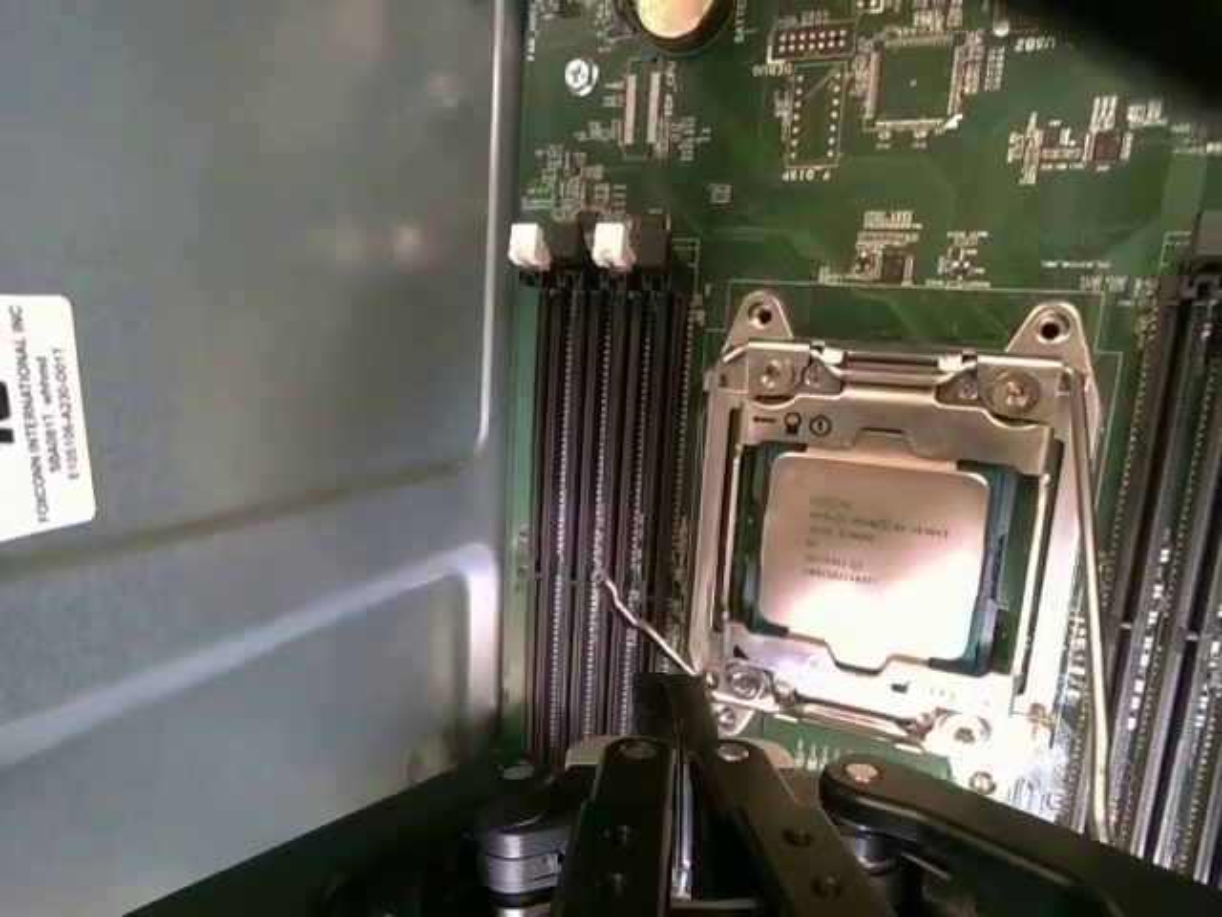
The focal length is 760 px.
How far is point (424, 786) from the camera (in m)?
0.105
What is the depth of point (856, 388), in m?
0.151
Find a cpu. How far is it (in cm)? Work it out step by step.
Location: (873, 560)
Edge pixels: (760, 554), (982, 573)
Span in pixels = sqrt((982 - 760)^2 + (573 - 554)^2) = 223 px
True span ≈ 4.3 cm
Depth = focal length * true span / span in pixels = 760 * 4.3 / 223 = 14.7 cm
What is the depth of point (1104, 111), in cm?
13.3
